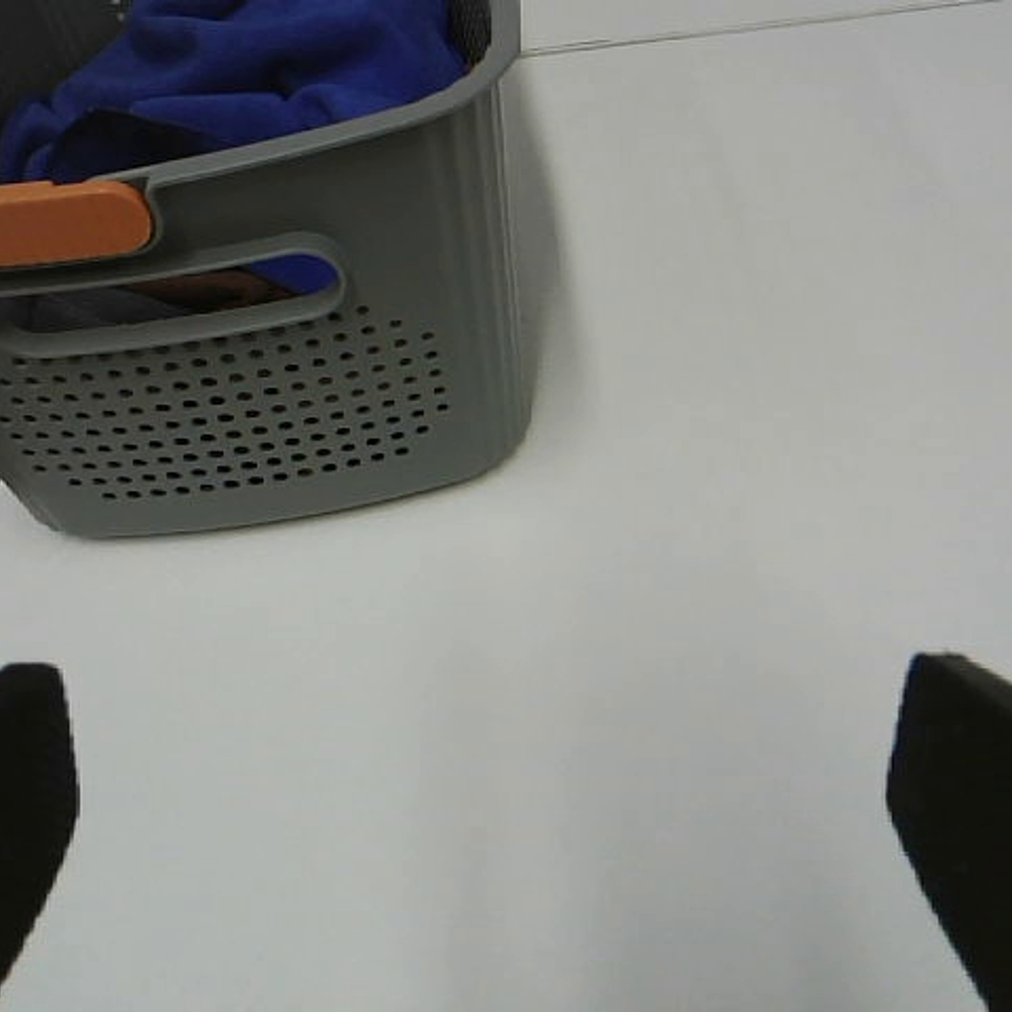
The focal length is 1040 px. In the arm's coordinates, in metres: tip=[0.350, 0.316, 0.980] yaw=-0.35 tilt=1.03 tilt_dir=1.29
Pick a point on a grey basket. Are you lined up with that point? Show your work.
Grey basket: pixel (266, 403)
Where the gripper would land if lowered vertically: below the picture
Error right in the picture ≈ -0.098 m
Error up in the picture ≈ 0.210 m
Picture right, in the arm's axes = (cos(yaw), sin(yaw)) = (cos(-0.35), sin(-0.35)) = (0.939, -0.343)
Picture up, in the arm's axes = (-sin(yaw), cos(yaw)) = (0.343, 0.939)
Move = error right × picture right + error up × picture up = -0.098 × (0.939, -0.343) + 0.210 × (0.343, 0.939) = (-0.020, 0.231) m
New position = tip + move = (0.350, 0.316) + (-0.020, 0.231) = (0.330, 0.547) m
Length of the move = √((-0.020)² + 0.231²) = 0.232 m
Lined up (within 0.02 m)? 0.232 ≥ 0.02, so no
